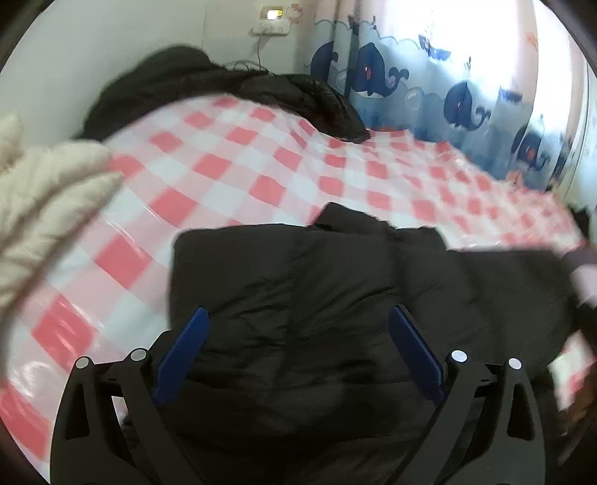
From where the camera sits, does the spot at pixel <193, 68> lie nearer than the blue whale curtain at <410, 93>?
Yep.

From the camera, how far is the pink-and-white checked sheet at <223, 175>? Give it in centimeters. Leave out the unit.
36.4

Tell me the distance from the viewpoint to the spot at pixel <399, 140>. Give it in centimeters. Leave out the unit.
69.5

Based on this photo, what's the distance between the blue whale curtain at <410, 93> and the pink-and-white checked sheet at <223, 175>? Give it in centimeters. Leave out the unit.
78.6

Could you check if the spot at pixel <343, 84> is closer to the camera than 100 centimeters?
Yep.

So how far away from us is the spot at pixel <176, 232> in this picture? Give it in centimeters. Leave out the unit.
27.1

